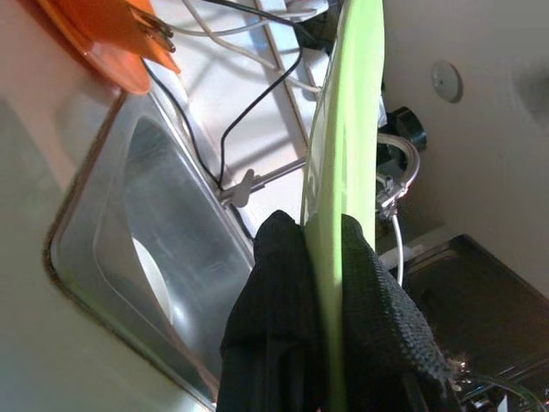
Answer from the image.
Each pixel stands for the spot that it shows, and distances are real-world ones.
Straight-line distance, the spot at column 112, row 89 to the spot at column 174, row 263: 376 millimeters.
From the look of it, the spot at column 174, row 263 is 634 millimeters from the camera.
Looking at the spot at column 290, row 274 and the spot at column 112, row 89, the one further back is the spot at column 112, row 89.
